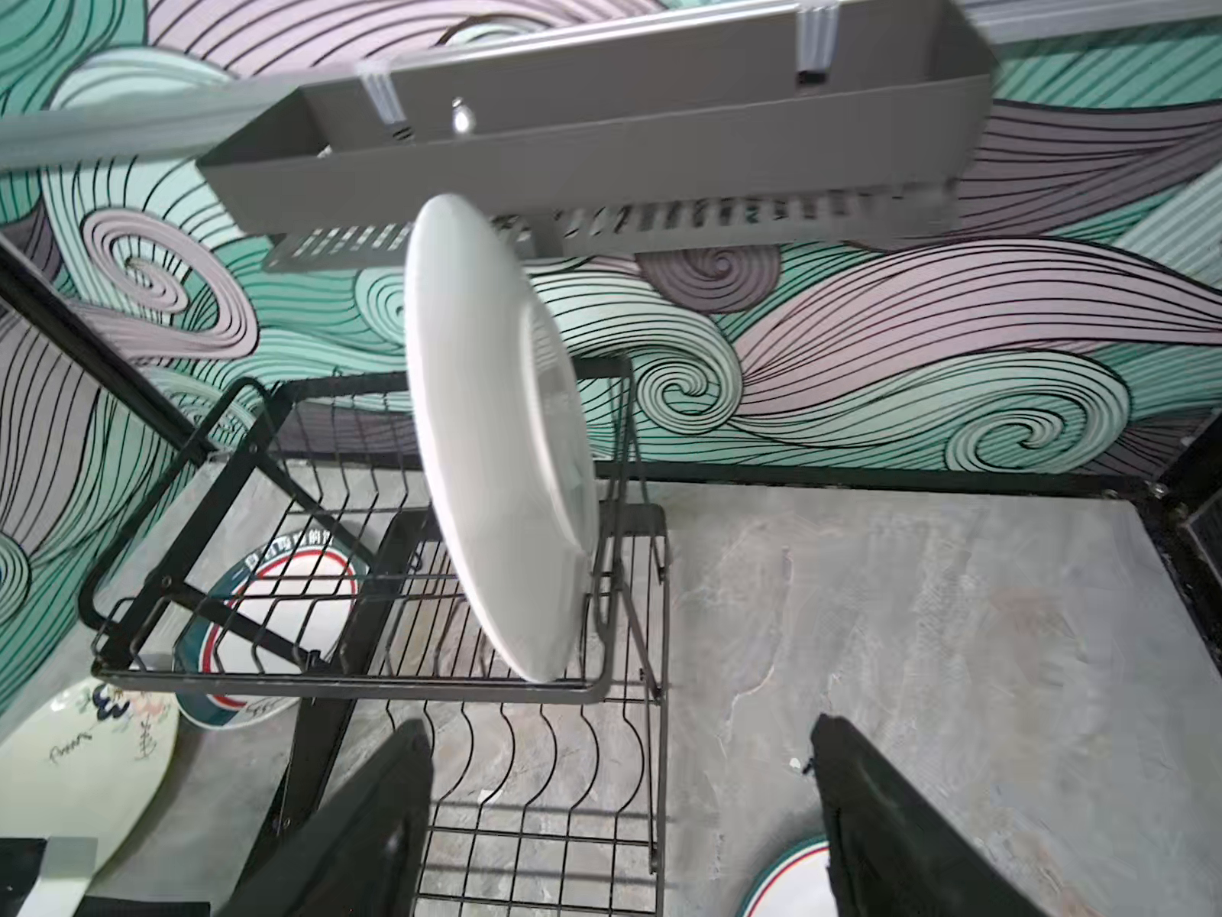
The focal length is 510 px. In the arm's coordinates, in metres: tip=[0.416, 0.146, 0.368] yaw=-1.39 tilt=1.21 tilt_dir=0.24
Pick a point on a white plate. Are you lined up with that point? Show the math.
White plate: pixel (494, 390)
Going straight down, the gripper lands at: (683, 903)
Error right in the image ≈ -0.047 m
Error up in the image ≈ 0.115 m
Image right, in the arm's axes = (cos(yaw), sin(yaw)) = (cos(-1.39), sin(-1.39)) = (0.180, -0.984)
Image up, in the arm's axes = (-sin(yaw), cos(yaw)) = (0.984, 0.180)
Move = error right × image right + error up × image up = -0.047 × (0.180, -0.984) + 0.115 × (0.984, 0.180) = (0.105, 0.067) m
New position = tip + move = (0.416, 0.146) + (0.105, 0.067) = (0.521, 0.213) m
Length of the move = √(0.105² + 0.067²) = 0.125 m
Lined up (within 0.02 m)? 0.125 ≥ 0.02, so no
